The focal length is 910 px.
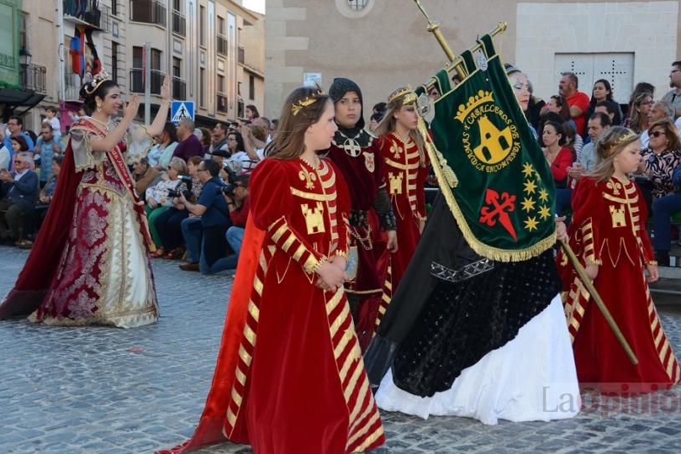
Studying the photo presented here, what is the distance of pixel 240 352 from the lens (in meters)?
4.25

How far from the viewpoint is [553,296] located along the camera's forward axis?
4996mm

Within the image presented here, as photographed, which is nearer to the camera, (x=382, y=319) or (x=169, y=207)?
(x=382, y=319)

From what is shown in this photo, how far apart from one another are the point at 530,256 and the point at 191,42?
45220 mm

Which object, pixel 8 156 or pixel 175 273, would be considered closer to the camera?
pixel 175 273

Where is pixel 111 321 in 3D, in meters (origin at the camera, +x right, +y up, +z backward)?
(-1.94, -0.80, -7.81)

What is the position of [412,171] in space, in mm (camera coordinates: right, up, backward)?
(502, 390, -6365)

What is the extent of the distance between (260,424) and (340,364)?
0.45 meters

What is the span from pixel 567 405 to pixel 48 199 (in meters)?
12.3

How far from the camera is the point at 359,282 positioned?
6.08 meters

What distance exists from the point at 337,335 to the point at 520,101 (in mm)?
1919

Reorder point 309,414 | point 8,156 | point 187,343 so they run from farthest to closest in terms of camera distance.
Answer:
point 8,156 > point 187,343 > point 309,414

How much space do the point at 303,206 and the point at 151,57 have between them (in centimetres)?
4155

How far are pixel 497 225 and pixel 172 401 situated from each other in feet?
7.05

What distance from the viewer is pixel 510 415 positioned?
16.1 ft

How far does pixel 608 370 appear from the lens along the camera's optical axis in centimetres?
575

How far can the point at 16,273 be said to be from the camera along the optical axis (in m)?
11.9

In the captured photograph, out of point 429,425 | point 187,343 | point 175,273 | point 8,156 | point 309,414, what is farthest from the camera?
point 8,156

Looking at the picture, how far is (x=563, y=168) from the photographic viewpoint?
9841 mm

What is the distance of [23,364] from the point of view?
638cm

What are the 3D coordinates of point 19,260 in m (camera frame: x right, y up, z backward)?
(-4.68, -0.49, -13.50)

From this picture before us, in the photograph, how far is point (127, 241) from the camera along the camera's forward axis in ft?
26.0

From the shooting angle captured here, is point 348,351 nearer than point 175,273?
Yes
